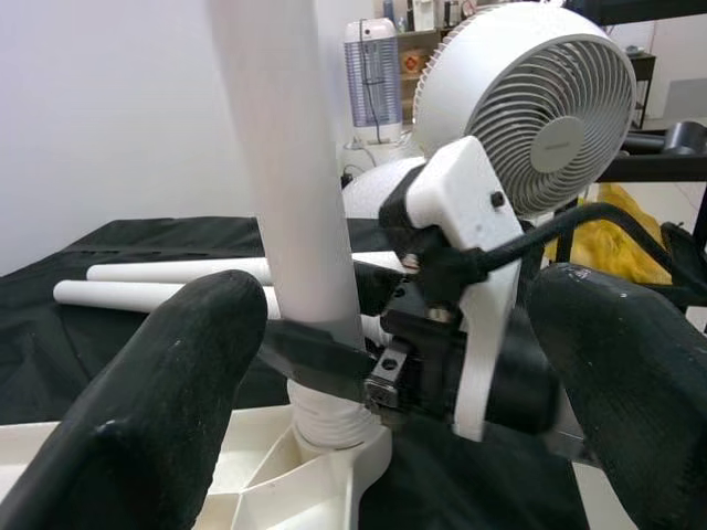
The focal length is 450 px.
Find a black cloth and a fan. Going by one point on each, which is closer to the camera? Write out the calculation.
Black cloth: pixel (445, 480), depth ~ 24.8 cm
Fan: pixel (526, 77), depth ~ 48.2 cm
Comparison: 24.8 < 48.2
Closer to the camera: black cloth
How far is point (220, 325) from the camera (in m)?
0.08
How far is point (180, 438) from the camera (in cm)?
6.1
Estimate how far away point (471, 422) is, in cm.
16.9
